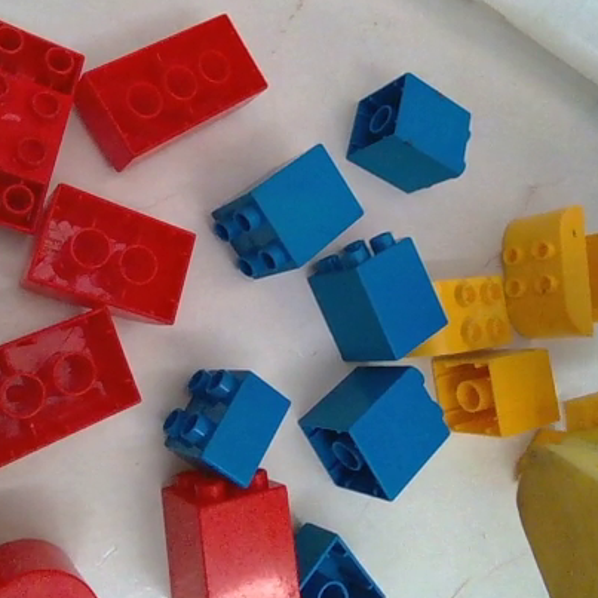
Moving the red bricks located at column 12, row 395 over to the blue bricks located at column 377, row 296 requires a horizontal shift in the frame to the right.
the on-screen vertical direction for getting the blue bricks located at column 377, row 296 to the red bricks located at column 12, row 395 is down
